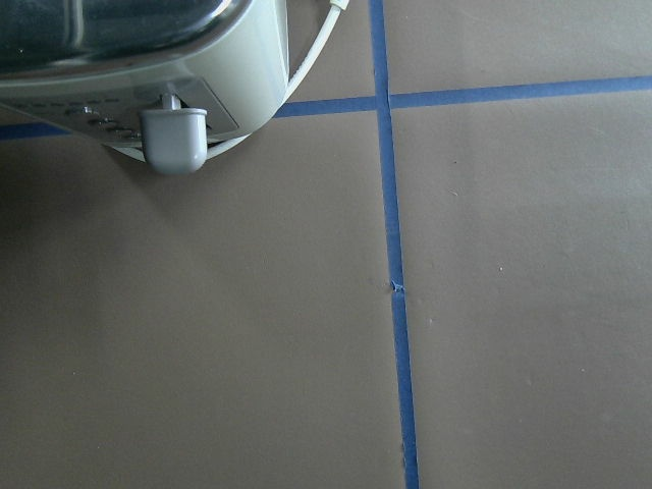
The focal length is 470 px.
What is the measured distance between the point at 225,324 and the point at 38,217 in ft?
0.502

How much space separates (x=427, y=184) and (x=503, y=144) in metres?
0.063

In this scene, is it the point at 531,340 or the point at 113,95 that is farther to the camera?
the point at 531,340

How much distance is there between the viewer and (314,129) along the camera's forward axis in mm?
340

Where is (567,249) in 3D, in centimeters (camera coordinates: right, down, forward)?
(17.8, 0.1, 35.0)

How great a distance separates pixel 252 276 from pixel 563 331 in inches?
9.24

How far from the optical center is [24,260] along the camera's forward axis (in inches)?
13.28

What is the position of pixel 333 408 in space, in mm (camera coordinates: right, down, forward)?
(5, 119, 350)

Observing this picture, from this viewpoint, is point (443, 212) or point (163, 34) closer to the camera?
point (163, 34)

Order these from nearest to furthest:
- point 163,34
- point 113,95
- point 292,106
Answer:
point 163,34 → point 113,95 → point 292,106

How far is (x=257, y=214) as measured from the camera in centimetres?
34.1

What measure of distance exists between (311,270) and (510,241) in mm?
148

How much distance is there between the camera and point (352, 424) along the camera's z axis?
351 mm

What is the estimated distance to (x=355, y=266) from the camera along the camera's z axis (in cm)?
34.5

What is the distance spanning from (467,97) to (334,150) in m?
0.103

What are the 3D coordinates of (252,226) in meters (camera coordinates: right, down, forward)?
(-0.054, -0.015, 0.342)

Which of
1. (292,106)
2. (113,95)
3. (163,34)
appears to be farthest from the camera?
(292,106)

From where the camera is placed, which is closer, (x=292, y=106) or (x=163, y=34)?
(x=163, y=34)

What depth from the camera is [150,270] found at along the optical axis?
13.42 inches

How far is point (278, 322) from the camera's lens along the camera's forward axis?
346 mm

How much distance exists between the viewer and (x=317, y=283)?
13.59 inches

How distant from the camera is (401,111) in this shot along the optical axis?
0.341 metres
